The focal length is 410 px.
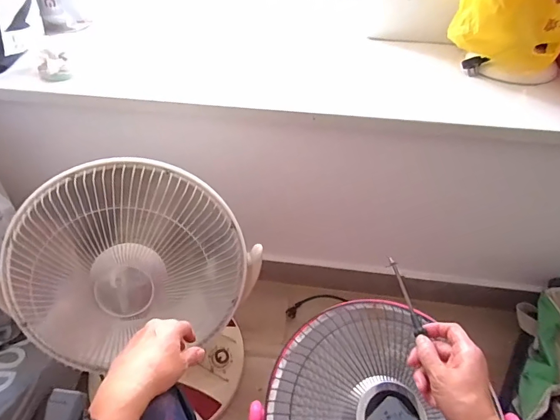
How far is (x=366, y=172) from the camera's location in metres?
0.853

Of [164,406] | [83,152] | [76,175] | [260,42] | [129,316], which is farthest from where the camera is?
[260,42]

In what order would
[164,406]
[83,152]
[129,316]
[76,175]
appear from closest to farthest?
[164,406], [76,175], [129,316], [83,152]

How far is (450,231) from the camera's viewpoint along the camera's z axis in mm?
947

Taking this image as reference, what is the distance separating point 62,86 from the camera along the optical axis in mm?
801

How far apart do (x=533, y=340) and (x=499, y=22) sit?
0.624 meters

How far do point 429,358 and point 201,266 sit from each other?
383mm

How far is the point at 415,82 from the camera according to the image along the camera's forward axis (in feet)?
2.947

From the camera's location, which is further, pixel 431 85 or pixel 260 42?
pixel 260 42

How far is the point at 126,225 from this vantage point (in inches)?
25.76

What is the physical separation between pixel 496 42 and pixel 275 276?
75.2 centimetres

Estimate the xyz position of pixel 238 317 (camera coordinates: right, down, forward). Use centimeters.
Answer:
(-10.4, 26.3, 104.0)

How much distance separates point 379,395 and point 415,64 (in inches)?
26.62

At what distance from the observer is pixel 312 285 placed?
1.122m

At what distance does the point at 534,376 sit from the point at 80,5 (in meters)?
1.321

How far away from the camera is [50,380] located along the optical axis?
849 mm

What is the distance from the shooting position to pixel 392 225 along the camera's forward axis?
0.940m

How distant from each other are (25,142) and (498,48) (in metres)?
0.989

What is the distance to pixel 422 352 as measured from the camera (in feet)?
1.567

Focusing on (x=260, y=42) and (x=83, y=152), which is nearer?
(x=83, y=152)

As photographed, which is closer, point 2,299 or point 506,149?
point 2,299

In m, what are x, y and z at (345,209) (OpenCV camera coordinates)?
(0.148, -0.005, 0.914)

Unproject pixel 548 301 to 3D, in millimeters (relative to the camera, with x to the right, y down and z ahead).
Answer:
(556, 186, 858)
